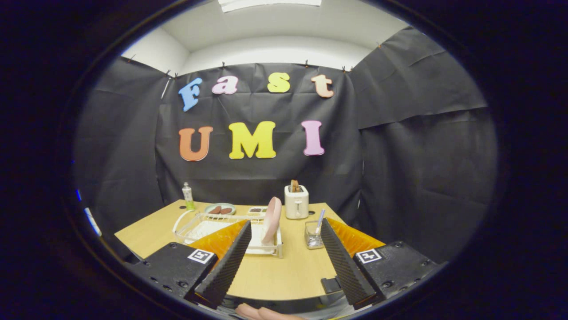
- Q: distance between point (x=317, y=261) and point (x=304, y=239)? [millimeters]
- 158 mm.
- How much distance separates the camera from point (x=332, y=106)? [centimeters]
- 105.0 cm.
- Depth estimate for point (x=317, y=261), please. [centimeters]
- 36.1 cm.
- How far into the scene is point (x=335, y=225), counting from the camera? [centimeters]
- 12.1 cm.
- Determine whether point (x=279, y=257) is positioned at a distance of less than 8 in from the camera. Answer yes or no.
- No.
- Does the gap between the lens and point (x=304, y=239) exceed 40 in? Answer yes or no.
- No.
